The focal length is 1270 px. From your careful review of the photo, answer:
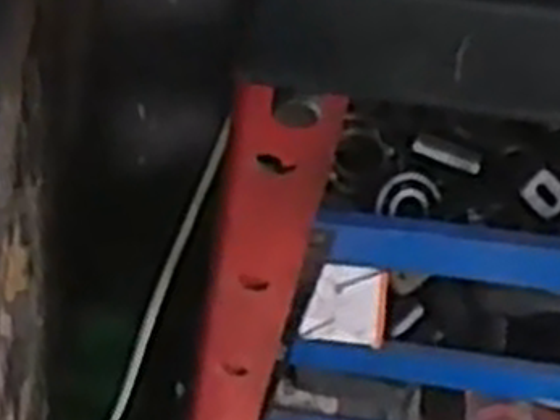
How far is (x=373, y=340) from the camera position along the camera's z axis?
1.086 meters

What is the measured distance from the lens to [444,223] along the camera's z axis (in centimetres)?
90.6

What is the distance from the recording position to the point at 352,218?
91.1cm

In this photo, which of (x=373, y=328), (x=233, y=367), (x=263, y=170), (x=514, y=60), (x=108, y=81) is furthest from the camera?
(x=108, y=81)

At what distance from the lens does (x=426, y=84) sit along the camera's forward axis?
1.620 ft

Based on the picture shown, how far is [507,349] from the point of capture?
3.781 feet

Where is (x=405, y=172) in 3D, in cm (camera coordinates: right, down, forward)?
(9.2, -2.8, 94.2)

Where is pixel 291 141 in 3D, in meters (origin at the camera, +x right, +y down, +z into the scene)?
(0.006, -0.035, 0.651)

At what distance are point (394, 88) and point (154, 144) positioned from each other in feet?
3.117

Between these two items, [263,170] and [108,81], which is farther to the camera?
[108,81]

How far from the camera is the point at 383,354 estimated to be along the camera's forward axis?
1126 millimetres

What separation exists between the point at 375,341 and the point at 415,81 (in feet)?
2.013

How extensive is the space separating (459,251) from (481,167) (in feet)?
0.208

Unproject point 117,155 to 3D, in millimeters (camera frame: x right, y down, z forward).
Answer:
(-185, -61, 1427)

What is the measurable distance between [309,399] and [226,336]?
473 millimetres

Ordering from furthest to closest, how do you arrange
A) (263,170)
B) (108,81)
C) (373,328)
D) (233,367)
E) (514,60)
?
(108,81) > (373,328) > (233,367) > (263,170) > (514,60)

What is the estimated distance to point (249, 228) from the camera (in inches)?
27.95

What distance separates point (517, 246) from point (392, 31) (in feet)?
1.557

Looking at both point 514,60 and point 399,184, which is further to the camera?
point 399,184

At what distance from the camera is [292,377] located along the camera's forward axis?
4.277ft

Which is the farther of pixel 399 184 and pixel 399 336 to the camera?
pixel 399 336

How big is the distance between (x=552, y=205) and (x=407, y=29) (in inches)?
18.40

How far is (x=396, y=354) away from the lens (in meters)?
1.138
